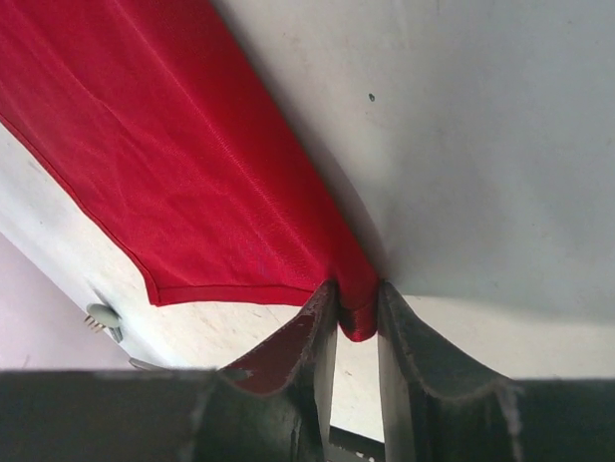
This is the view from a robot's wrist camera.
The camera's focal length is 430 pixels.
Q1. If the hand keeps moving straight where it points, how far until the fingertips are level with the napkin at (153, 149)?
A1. 6.1 cm

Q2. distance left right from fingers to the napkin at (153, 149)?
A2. left 8.5 cm

